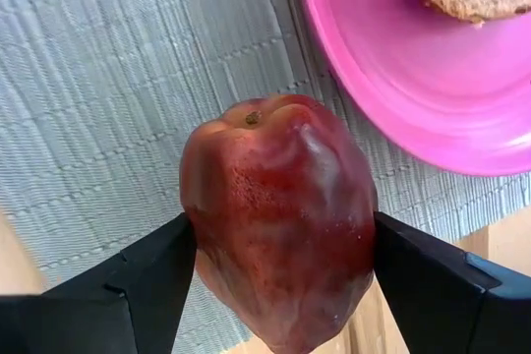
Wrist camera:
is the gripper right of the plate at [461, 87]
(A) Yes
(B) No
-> (B)
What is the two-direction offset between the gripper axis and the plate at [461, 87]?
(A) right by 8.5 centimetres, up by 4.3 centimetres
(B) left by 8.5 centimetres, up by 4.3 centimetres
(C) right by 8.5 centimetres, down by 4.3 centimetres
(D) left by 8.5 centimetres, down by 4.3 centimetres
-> (A)
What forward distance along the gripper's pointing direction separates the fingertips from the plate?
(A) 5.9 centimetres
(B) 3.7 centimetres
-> (A)
